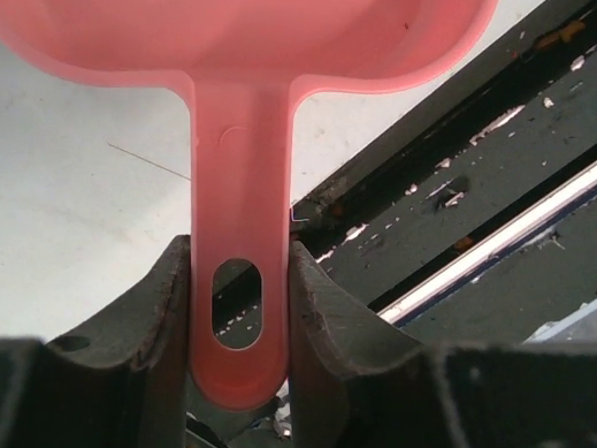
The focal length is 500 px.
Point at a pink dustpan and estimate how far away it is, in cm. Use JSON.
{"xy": [257, 9], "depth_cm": 15.2}
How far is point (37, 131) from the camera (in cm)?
19.1
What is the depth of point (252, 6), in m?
0.152
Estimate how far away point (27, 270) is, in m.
0.219
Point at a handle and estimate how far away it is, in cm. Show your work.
Location: (239, 113)
Endpoints: (240, 84), (240, 409)
Size in the image = 409 - 84 = 325 px
Real size ~ 7.9 cm
Distance from the camera = focal length * real size / size in the image = 500 * 7.9 / 325 = 12.2 cm
